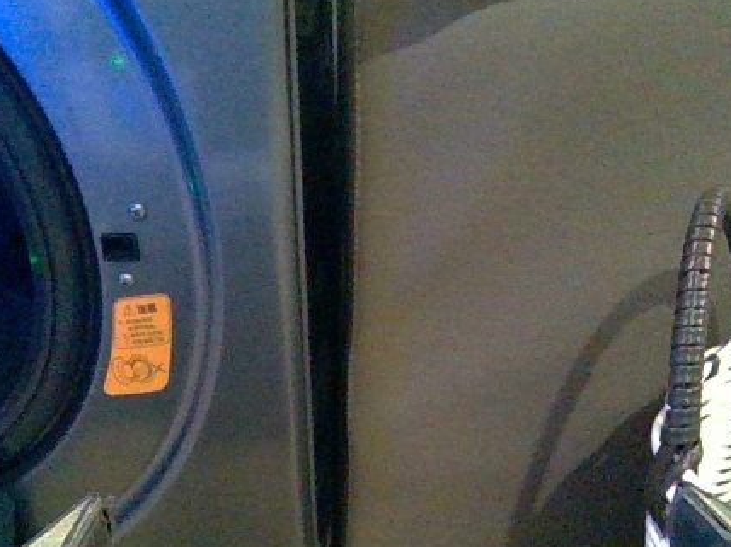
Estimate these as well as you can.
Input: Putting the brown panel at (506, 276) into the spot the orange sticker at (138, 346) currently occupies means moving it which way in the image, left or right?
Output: Left
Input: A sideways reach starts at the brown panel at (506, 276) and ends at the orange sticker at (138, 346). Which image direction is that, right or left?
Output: Left
